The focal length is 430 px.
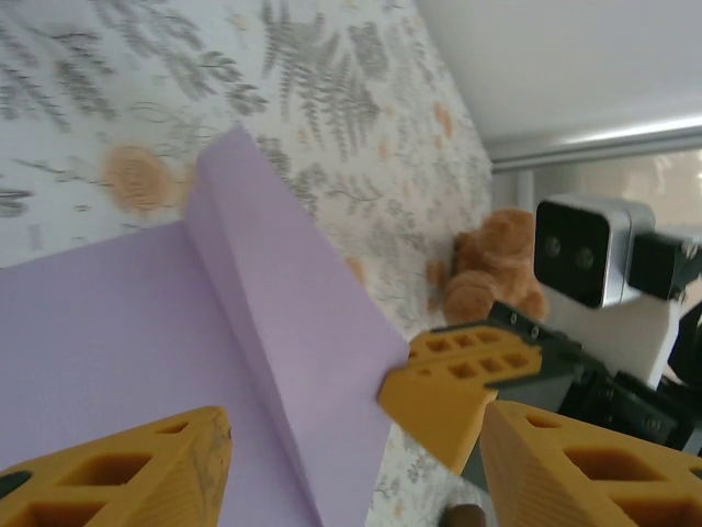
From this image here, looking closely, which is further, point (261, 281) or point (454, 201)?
point (454, 201)

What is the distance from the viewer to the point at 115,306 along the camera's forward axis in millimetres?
170

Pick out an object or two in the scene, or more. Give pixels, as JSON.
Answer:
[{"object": "paper plane", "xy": [221, 351]}]

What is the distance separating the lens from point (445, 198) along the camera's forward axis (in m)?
0.55

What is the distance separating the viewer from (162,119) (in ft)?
0.63

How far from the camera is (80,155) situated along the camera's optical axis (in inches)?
6.34

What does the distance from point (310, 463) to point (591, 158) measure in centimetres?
79.5

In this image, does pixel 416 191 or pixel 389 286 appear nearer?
pixel 389 286

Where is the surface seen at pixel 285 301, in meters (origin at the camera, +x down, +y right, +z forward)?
(0.013, -0.020, 0.145)

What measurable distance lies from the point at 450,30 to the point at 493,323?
506 millimetres

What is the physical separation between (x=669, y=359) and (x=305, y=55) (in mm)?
277

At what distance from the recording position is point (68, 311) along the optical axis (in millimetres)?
155

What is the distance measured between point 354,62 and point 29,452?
32.7 centimetres

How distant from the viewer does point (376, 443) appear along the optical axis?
0.17 m

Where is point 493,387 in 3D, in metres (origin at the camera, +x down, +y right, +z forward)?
(0.043, 0.051, 0.151)

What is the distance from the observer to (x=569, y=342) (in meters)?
0.19

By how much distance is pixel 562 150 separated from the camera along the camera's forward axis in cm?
78.9

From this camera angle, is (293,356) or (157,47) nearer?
(293,356)
